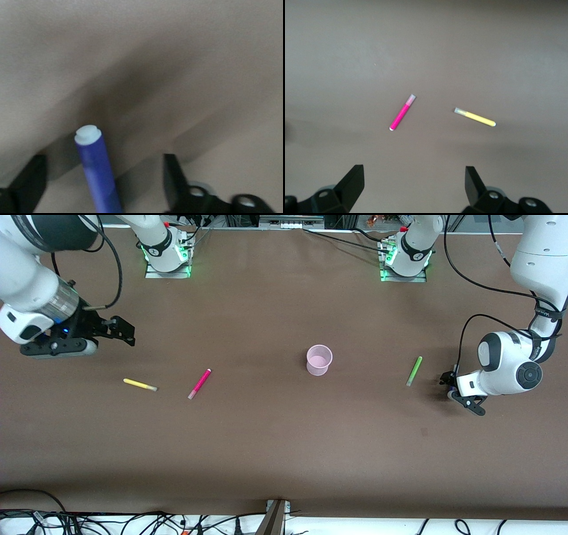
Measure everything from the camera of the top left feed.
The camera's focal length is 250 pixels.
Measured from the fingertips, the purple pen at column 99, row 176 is 2.5 cm away.
